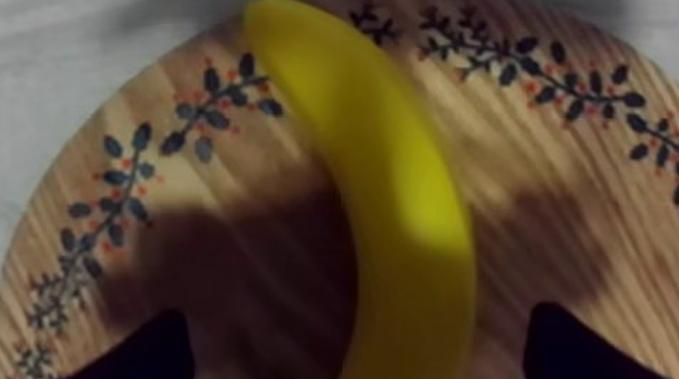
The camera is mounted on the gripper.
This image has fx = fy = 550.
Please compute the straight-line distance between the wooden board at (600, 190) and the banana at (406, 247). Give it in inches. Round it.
approximately 3 inches
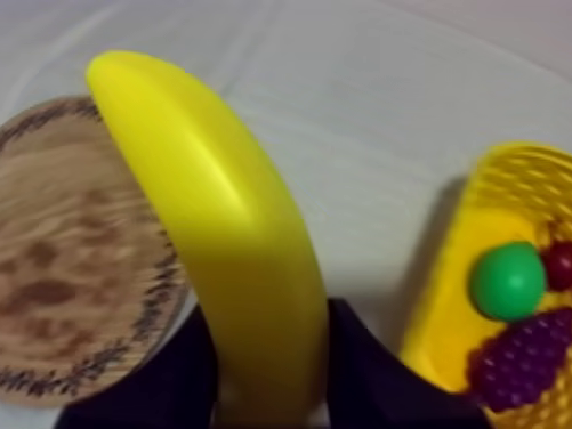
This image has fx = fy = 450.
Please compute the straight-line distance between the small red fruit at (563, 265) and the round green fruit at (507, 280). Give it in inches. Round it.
approximately 3 inches
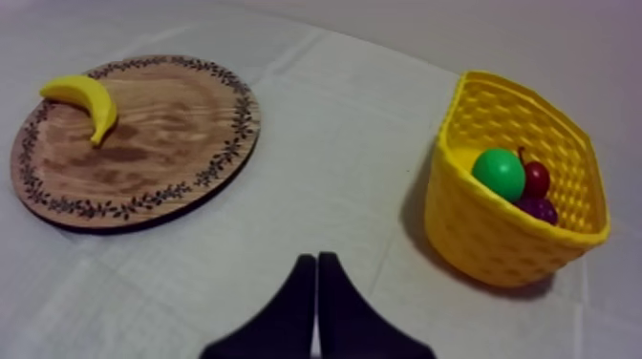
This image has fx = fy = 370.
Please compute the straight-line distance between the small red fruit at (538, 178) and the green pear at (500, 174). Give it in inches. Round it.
approximately 3 inches
